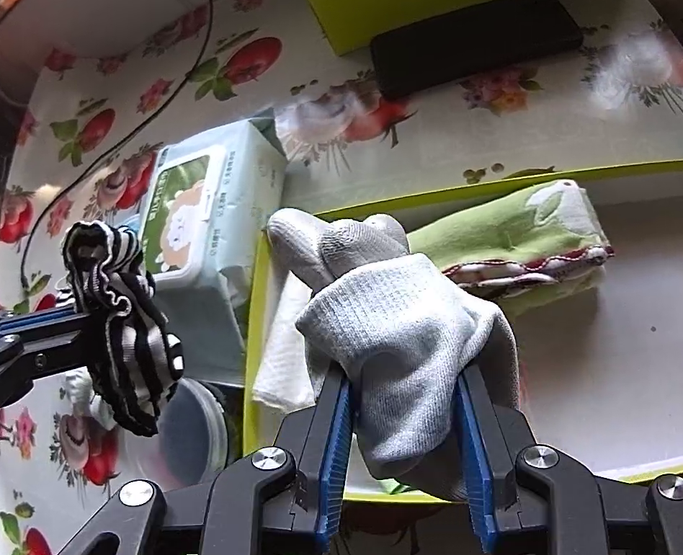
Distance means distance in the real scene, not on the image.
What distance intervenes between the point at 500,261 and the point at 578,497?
0.14m

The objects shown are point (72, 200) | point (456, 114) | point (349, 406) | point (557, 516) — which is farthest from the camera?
point (72, 200)

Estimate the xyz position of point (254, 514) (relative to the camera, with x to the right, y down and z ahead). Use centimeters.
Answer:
(-1.6, 4.0, 6.7)

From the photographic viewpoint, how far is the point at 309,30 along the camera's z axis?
0.39 metres

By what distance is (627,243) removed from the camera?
204mm

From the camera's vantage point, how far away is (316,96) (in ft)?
1.12

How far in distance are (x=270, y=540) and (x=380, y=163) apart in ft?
0.85

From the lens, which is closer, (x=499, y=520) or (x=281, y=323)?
(x=499, y=520)

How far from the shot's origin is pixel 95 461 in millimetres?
310

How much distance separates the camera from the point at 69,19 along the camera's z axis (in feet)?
1.51

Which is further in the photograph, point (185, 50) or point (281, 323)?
point (185, 50)

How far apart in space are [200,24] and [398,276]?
0.53 m

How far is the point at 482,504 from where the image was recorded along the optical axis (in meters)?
0.07

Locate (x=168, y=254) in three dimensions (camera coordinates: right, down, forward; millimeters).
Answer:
(-101, -13, 246)

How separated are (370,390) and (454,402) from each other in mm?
21

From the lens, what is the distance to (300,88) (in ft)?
1.16

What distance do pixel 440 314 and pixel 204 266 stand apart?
162 millimetres

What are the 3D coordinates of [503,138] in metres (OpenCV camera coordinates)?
(0.103, -0.090, 0.262)

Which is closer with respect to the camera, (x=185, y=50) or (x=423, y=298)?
(x=423, y=298)

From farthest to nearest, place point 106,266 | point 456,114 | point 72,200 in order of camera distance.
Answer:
1. point 72,200
2. point 456,114
3. point 106,266

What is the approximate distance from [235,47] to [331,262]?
1.335 feet

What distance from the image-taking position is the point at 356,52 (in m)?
0.35

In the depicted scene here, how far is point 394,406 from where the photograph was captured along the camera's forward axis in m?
0.10
